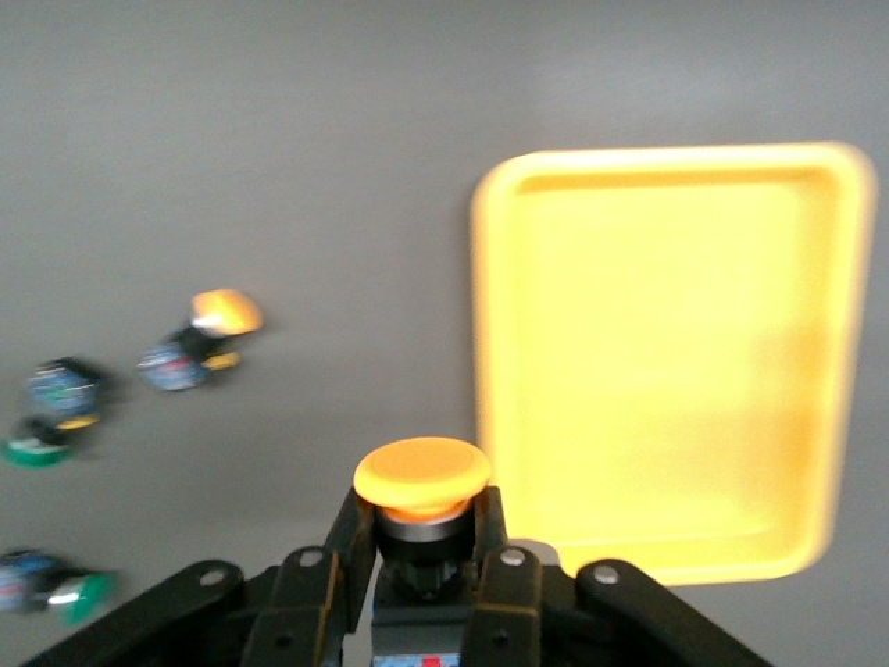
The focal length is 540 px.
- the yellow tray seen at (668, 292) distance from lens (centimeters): 40
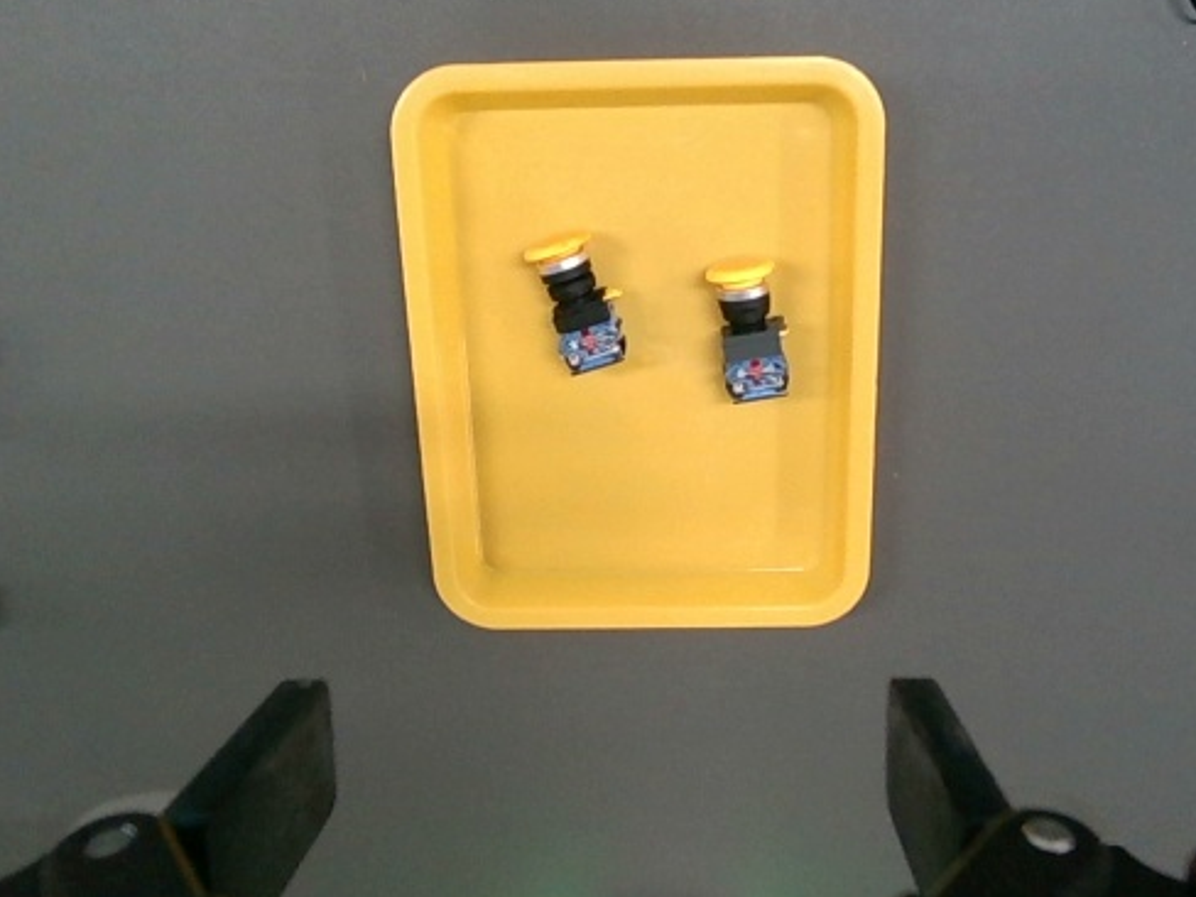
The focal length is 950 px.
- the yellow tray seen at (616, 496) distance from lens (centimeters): 59
